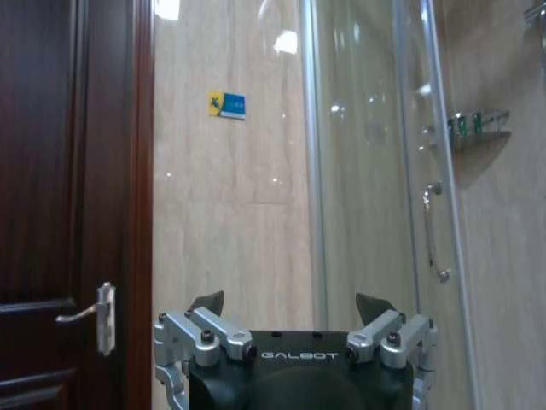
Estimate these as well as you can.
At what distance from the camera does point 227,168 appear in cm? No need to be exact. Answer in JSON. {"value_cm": 90}
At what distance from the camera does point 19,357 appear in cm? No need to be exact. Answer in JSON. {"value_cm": 73}
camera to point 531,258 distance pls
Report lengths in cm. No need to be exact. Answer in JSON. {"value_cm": 105}
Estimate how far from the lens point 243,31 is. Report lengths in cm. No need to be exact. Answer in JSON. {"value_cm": 95}
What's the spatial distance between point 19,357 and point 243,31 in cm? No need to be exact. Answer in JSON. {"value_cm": 98}
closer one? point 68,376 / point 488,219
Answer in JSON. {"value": "point 68,376"}
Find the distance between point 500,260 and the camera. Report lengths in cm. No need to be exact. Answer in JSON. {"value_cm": 114}
